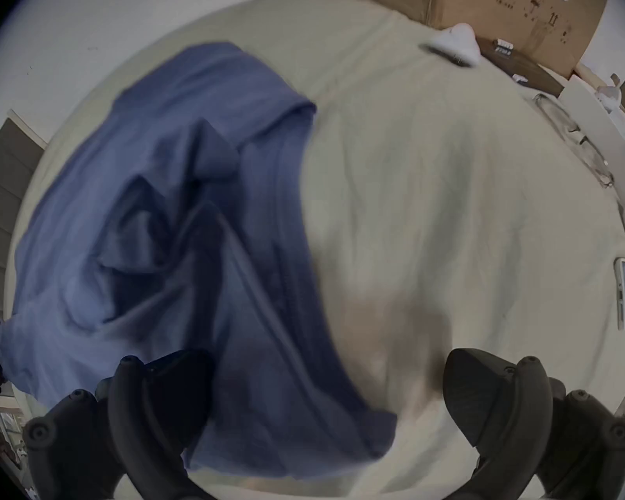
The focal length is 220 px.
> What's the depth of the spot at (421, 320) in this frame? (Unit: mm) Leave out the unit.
91
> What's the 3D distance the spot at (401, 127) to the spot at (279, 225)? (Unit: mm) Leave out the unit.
102
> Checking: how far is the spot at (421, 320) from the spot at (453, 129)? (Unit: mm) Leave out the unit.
131
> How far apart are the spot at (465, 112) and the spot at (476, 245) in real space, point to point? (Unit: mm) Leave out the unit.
116
